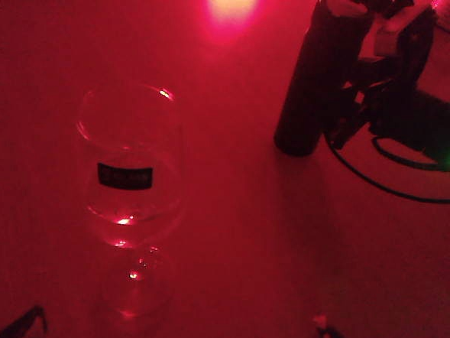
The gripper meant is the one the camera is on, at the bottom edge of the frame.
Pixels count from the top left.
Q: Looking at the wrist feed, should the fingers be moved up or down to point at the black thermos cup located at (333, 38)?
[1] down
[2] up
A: 2
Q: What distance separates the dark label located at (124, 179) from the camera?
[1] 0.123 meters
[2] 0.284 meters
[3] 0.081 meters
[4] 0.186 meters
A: 4
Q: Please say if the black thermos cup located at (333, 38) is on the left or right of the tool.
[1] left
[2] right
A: 2
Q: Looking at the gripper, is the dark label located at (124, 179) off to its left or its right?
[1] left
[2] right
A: 1
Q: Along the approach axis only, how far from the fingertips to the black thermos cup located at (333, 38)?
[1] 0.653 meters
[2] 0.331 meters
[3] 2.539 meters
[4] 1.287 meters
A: 2
